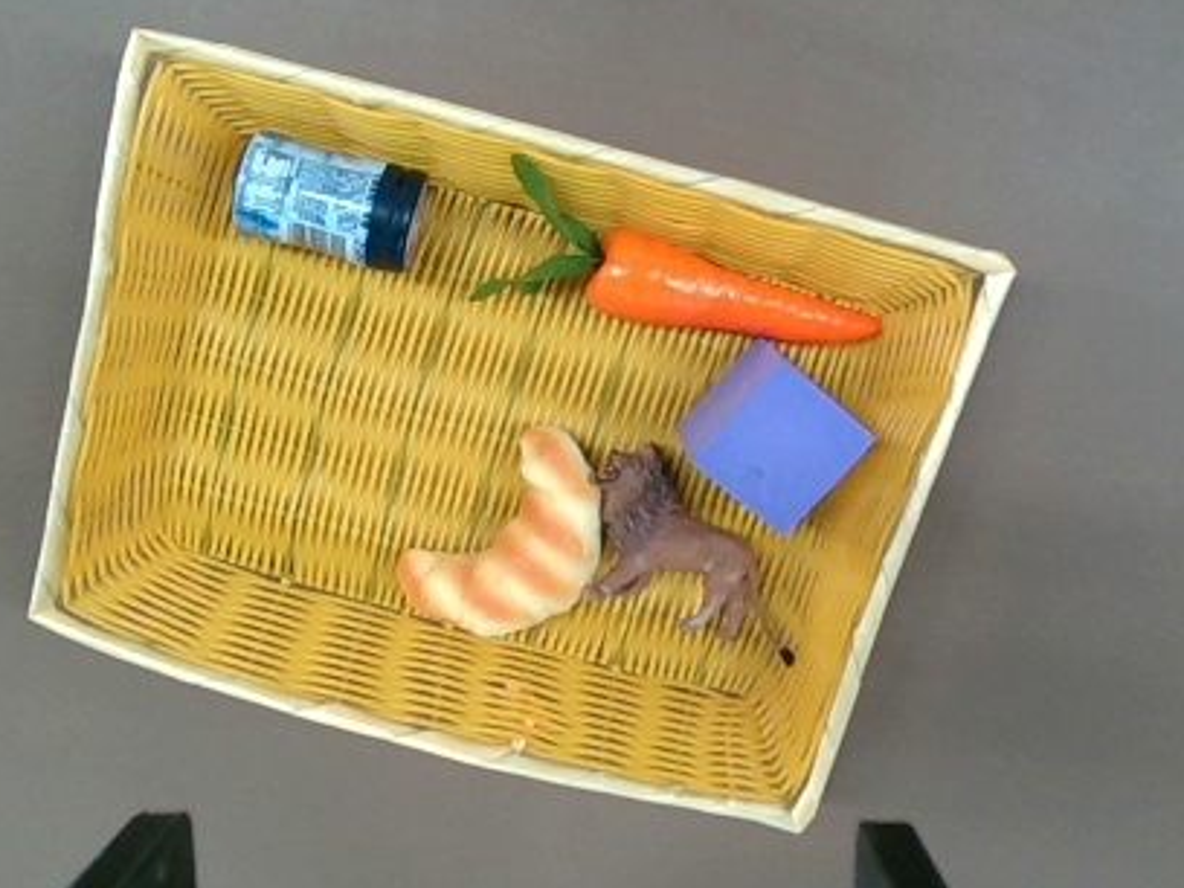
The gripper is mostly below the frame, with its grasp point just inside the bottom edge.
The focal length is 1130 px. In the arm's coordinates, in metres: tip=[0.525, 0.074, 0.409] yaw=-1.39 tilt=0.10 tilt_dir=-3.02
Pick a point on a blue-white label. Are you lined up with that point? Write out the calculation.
Blue-white label: at (303, 198)
Going straight down, the gripper lands at: (584, 384)
Gap right in the image ≈ -0.119 m
Gap up in the image ≈ 0.093 m
Image right, in the arm's axes = (cos(yaw), sin(yaw)) = (cos(-1.39), sin(-1.39)) = (0.180, -0.984)
Image up, in the arm's axes = (-sin(yaw), cos(yaw)) = (0.984, 0.180)
Move = gap right * image right + gap up * image up = -0.119 * (0.180, -0.984) + 0.093 * (0.984, 0.180) = (0.070, 0.134) m
Goal = tip + move = (0.525, 0.074) + (0.070, 0.134) = (0.595, 0.208) m
Length of the move = sqrt(0.070^2 + 0.134^2) = 0.151 m
Lined up (within 0.02 m)? 0.151 >= 0.02, so no
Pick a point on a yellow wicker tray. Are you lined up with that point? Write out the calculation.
Yellow wicker tray: at (291, 416)
Going straight down, the gripper lands at: (584, 384)
Gap right in the image ≈ -0.146 m
Gap up in the image ≈ -0.014 m
Image right, in the arm's axes = (cos(yaw), sin(yaw)) = (cos(-1.39), sin(-1.39)) = (0.180, -0.984)
Image up, in the arm's axes = (-sin(yaw), cos(yaw)) = (0.984, 0.180)
Move = gap right * image right + gap up * image up = -0.146 * (0.180, -0.984) + (-0.014) * (0.984, 0.180) = (-0.040, 0.141) m
Goal = tip + move = (0.525, 0.074) + (-0.040, 0.141) = (0.485, 0.215) m
Length of the move = sqrt((-0.040)^2 + 0.141^2) = 0.147 m
Lined up (within 0.02 m)? 0.147 >= 0.02, so no
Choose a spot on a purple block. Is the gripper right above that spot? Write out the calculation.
Purple block: at (767, 433)
Going straight down, the gripper lands at: (584, 384)
Gap right in the image ≈ 0.082 m
Gap up in the image ≈ -0.013 m
Image right, in the arm's axes = (cos(yaw), sin(yaw)) = (cos(-1.39), sin(-1.39)) = (0.180, -0.984)
Image up, in the arm's axes = (-sin(yaw), cos(yaw)) = (0.984, 0.180)
Move = gap right * image right + gap up * image up = 0.082 * (0.180, -0.984) + (-0.013) * (0.984, 0.180) = (0.002, -0.083) m
Goal = tip + move = (0.525, 0.074) + (0.002, -0.083) = (0.527, -0.009) m
Length of the move = sqrt(0.002^2 + (-0.083)^2) = 0.083 m
Lined up (within 0.02 m)? 0.083 >= 0.02, so no
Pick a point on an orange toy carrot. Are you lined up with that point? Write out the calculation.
Orange toy carrot: at (645, 280)
Going straight down, the gripper lands at: (584, 384)
Gap right in the image ≈ 0.030 m
Gap up in the image ≈ 0.053 m
Image right, in the arm's axes = (cos(yaw), sin(yaw)) = (cos(-1.39), sin(-1.39)) = (0.180, -0.984)
Image up, in the arm's axes = (-sin(yaw), cos(yaw)) = (0.984, 0.180)
Move = gap right * image right + gap up * image up = 0.030 * (0.180, -0.984) + 0.053 * (0.984, 0.180) = (0.058, -0.020) m
Goal = tip + move = (0.525, 0.074) + (0.058, -0.020) = (0.583, 0.054) m
Length of the move = sqrt(0.058^2 + (-0.020)^2) = 0.061 m
Lined up (within 0.02 m)? 0.061 >= 0.02, so no
